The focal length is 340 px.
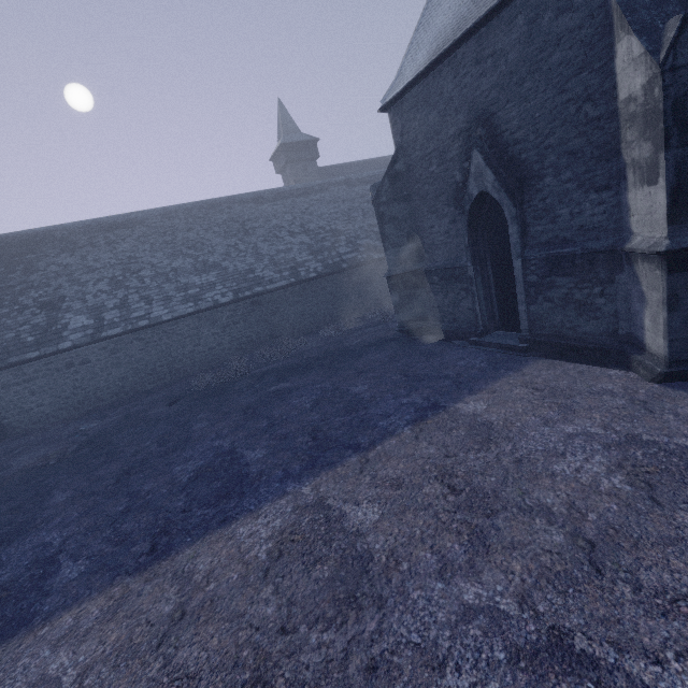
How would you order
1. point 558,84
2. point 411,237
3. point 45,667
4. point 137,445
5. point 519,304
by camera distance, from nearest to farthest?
point 45,667 → point 558,84 → point 519,304 → point 137,445 → point 411,237

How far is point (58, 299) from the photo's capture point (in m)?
15.9

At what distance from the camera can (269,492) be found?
19.7ft

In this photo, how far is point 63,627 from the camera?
4.39 meters

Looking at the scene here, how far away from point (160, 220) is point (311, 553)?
845 inches

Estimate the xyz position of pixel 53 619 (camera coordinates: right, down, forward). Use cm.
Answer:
(-385, 365, 455)

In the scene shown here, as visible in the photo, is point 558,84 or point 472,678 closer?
point 472,678

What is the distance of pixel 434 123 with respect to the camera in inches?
378

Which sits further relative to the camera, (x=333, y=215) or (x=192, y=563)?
(x=333, y=215)

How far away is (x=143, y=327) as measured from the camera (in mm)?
15570

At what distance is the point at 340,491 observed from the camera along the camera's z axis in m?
5.53

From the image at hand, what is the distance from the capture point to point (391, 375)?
9.78 metres

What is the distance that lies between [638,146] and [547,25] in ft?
10.3

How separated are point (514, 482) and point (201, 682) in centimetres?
424

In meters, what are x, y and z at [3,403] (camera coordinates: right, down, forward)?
(-13.79, 2.42, 13.94)

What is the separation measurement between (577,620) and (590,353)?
600 centimetres

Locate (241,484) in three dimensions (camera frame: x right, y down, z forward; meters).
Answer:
(-1.93, 2.64, 6.47)

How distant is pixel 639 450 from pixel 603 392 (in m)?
1.78

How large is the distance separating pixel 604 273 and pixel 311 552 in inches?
291

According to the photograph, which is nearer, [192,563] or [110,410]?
[192,563]

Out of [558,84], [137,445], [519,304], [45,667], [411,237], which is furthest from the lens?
[411,237]

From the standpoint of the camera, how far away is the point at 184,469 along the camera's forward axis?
301 inches

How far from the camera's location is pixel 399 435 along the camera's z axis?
6660 mm
